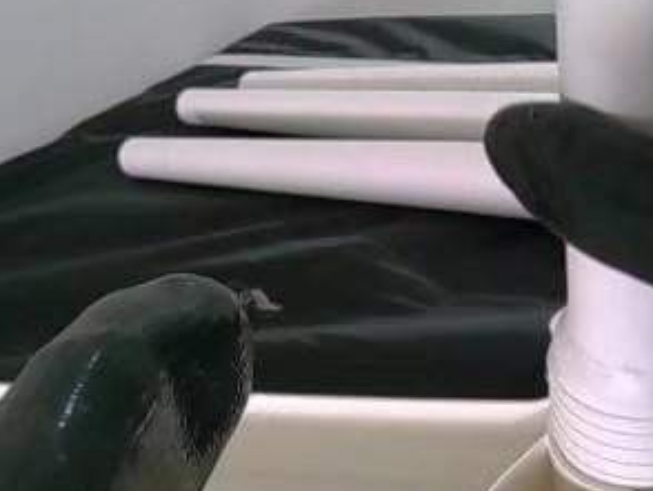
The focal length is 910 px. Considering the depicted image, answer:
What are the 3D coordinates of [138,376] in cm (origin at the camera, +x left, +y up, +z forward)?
(1.5, -1.1, 7.5)

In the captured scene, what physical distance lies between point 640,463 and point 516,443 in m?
0.053

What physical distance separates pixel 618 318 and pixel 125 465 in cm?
15.4

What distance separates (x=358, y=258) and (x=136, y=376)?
0.354 metres

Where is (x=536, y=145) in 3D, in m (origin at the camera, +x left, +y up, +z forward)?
(-0.041, 0.020, 0.175)

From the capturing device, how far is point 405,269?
40.6cm

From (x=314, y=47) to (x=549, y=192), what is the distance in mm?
596

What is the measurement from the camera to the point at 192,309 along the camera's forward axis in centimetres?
9.1

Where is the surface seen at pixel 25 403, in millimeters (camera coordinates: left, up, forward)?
(23, -12, 70)

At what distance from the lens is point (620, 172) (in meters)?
0.160

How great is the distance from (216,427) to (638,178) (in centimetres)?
9.7

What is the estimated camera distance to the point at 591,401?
0.216 m

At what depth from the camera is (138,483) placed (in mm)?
71

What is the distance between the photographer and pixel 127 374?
0.074 meters

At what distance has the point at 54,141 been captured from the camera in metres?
0.714

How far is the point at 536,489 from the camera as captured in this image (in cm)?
23.6

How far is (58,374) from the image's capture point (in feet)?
0.240
